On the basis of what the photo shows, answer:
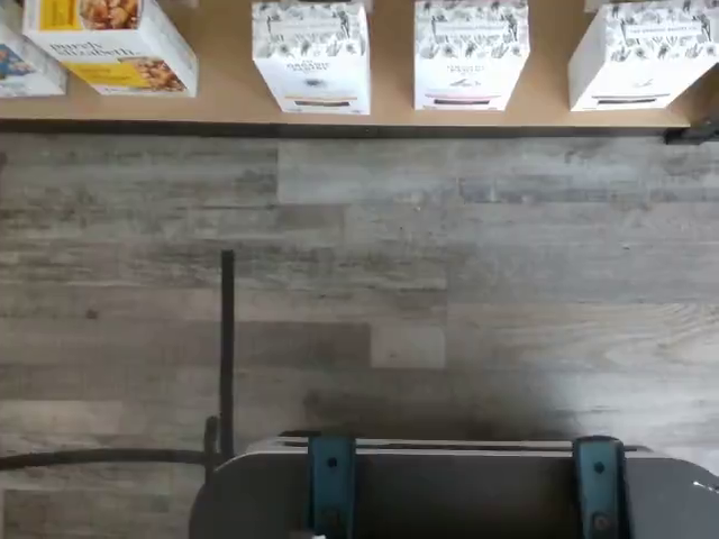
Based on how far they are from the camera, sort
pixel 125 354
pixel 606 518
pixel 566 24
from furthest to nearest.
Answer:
pixel 125 354
pixel 566 24
pixel 606 518

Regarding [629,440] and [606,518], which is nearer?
[606,518]

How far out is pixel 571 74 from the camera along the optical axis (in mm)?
881

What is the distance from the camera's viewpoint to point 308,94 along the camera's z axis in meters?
0.845

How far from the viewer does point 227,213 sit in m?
0.986

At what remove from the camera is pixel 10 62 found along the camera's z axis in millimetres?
836

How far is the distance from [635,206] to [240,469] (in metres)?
0.652

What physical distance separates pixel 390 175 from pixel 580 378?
1.274 feet

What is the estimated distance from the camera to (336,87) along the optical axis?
0.817 metres

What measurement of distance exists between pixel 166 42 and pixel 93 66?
9.8 centimetres

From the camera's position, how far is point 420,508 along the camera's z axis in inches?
24.21

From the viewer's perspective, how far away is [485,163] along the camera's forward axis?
96.8cm

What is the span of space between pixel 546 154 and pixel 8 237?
0.793 meters

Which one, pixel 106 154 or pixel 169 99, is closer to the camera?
pixel 169 99

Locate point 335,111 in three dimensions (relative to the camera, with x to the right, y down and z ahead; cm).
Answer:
(-4.5, -22.6, 90.1)

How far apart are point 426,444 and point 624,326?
402 mm

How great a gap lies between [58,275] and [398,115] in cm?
54.4

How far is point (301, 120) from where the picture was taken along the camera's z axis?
91.8cm

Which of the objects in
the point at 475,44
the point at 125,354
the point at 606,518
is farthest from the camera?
the point at 125,354

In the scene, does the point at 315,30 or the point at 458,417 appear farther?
the point at 458,417

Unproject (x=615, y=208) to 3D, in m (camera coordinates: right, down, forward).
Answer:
(0.344, -0.103, 0.951)

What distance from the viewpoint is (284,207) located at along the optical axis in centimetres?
98.1

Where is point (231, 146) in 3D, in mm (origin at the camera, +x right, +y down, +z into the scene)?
(-201, -198, 995)
